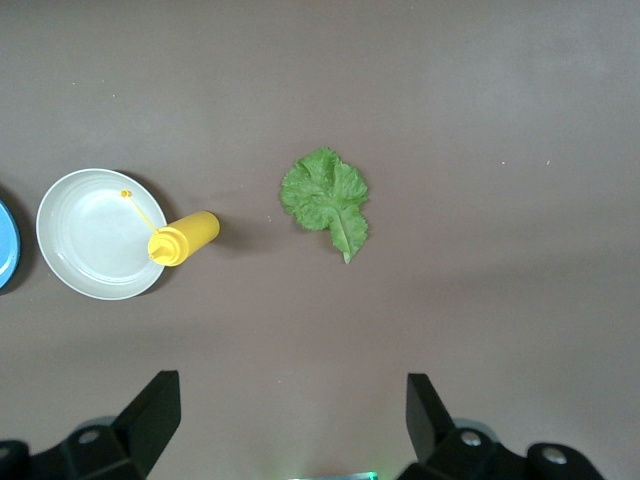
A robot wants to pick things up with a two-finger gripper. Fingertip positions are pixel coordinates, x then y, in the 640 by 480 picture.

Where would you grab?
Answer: [[160, 218], [189, 267]]

